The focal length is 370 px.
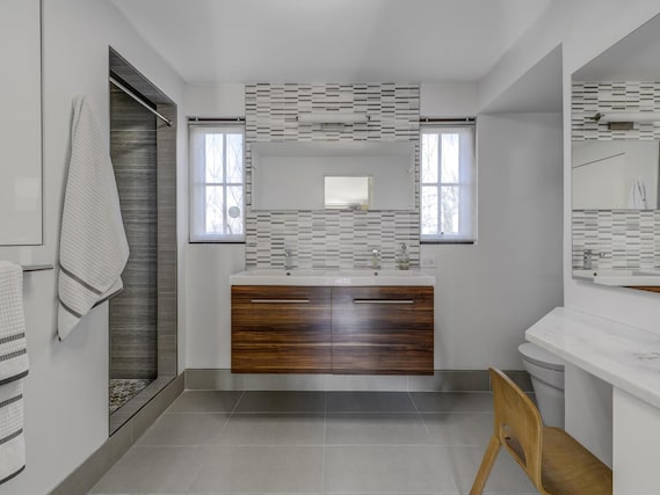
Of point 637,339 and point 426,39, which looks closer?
point 637,339

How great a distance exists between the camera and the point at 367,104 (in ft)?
9.59

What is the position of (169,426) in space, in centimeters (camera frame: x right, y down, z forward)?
(-102, 114, 236)

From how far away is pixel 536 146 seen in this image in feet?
9.60

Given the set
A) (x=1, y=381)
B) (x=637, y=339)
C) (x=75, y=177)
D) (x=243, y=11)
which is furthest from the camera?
(x=243, y=11)

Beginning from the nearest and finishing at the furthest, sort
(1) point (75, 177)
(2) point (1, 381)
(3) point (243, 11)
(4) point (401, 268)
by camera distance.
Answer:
(2) point (1, 381) → (1) point (75, 177) → (3) point (243, 11) → (4) point (401, 268)

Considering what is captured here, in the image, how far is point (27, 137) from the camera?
1355mm

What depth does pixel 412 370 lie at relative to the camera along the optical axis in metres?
2.32

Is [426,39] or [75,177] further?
[426,39]

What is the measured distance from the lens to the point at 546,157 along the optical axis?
2.93 meters

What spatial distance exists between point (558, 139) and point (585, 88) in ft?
4.61

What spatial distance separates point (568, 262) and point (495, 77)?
1.51 metres

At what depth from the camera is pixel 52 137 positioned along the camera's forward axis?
1492 millimetres

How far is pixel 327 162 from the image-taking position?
2.91 m

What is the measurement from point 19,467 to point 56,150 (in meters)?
1.16

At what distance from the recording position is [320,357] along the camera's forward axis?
232cm

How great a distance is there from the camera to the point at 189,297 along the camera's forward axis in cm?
293

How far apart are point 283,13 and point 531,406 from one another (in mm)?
2091

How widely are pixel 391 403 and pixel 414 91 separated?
238 centimetres

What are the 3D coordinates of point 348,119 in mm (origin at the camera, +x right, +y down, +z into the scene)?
(141, -976, 2848)

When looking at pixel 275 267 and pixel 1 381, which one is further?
pixel 275 267

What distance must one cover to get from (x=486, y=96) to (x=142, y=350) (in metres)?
3.18

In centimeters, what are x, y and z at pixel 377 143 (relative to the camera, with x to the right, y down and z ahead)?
(37, -81, 291)
